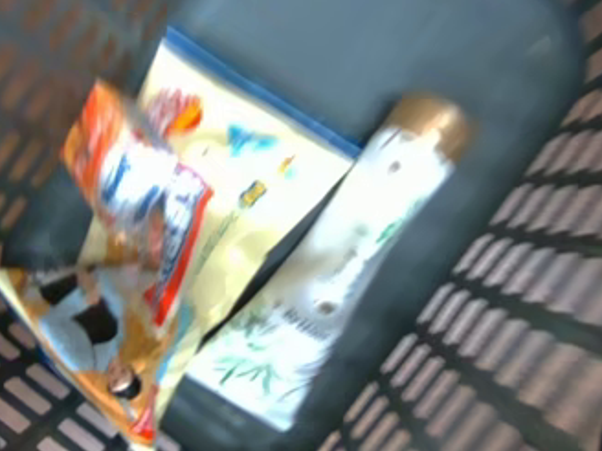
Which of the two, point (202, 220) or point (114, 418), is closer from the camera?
point (114, 418)

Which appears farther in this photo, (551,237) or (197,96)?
(197,96)

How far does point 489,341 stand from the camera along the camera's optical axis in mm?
265

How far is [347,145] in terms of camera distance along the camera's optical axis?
1.184ft

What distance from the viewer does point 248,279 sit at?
0.348 metres

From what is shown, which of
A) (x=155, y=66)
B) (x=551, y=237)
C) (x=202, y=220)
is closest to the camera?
(x=551, y=237)

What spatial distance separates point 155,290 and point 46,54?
0.133 metres

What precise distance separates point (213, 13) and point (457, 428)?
280mm

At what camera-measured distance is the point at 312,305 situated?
13.08 inches

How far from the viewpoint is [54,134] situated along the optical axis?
33.2 centimetres

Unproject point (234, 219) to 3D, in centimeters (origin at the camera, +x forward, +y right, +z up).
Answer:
(34.3, -3.9, 0.4)

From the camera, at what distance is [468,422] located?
0.780ft

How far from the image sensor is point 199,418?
0.370 metres

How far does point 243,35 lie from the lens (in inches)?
14.75

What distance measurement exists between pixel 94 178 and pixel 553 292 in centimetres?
23.6

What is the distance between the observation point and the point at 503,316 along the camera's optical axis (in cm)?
26.8

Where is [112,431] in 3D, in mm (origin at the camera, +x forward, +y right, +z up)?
(322, -103, -113)

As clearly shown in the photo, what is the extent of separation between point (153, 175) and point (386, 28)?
0.175 meters

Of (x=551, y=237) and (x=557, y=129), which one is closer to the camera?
(x=551, y=237)

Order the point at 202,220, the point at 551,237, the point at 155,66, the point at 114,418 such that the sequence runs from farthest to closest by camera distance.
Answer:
the point at 155,66 → the point at 202,220 → the point at 114,418 → the point at 551,237

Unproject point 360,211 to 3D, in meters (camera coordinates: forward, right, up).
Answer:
(0.340, 0.034, 0.008)

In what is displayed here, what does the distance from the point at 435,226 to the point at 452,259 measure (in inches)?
0.92

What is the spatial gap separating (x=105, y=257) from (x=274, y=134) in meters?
0.121
